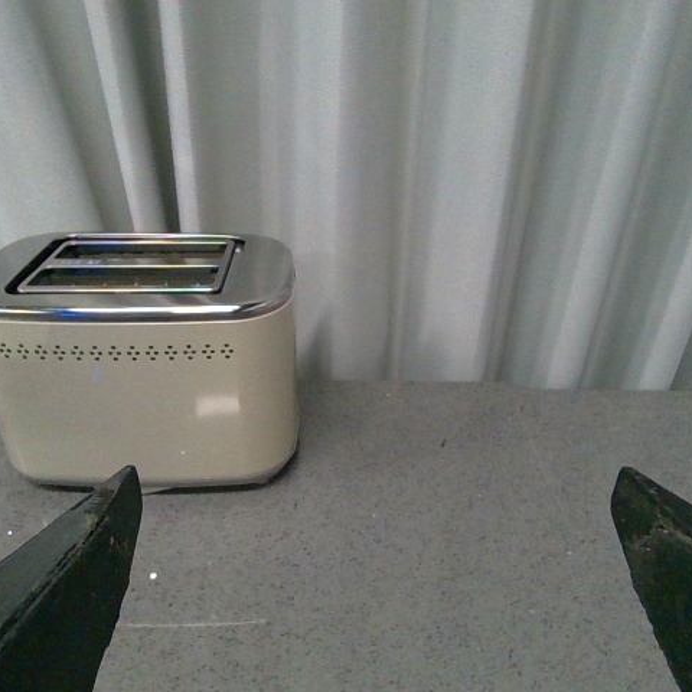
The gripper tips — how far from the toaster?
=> 33.5 cm
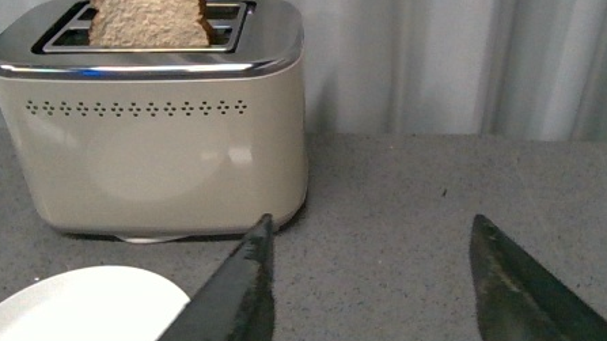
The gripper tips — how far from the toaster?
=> 35.3 cm
